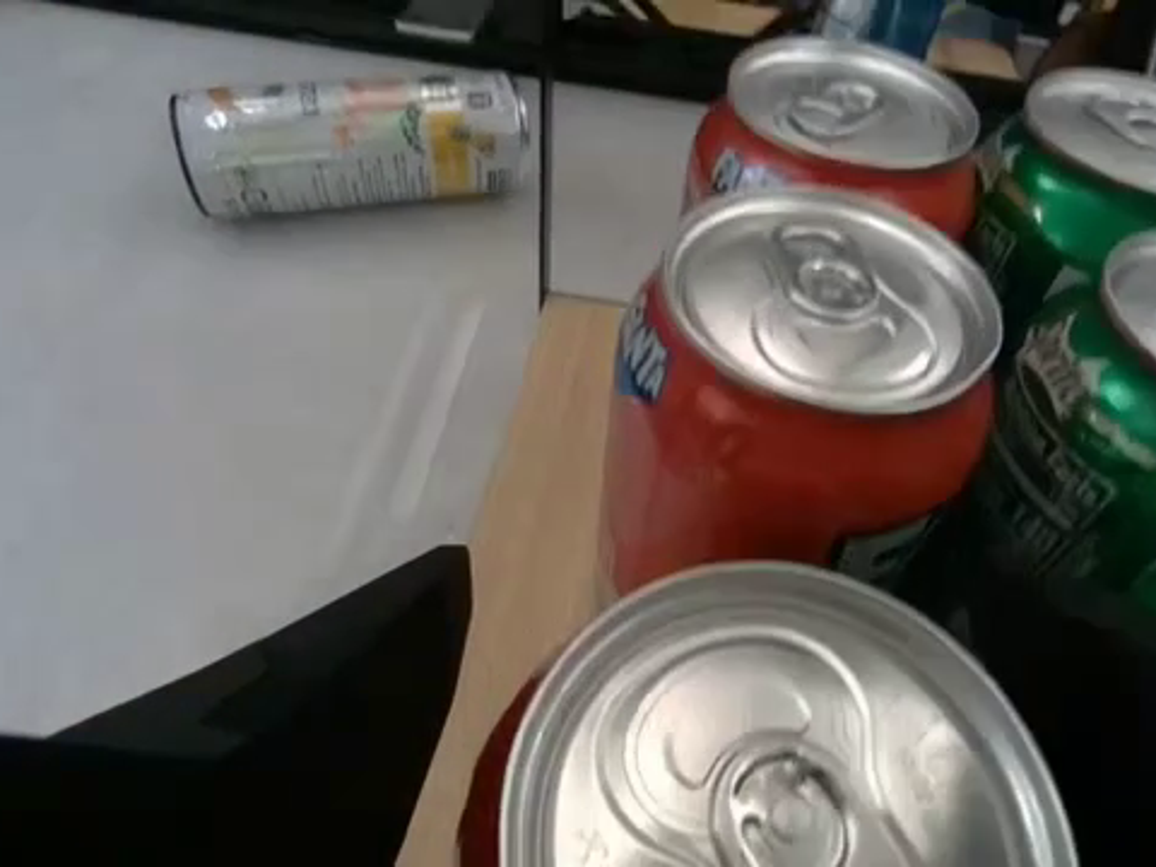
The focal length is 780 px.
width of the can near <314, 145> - 5.7cm
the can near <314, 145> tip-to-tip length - 15.7cm
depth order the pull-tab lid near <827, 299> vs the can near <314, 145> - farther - the can
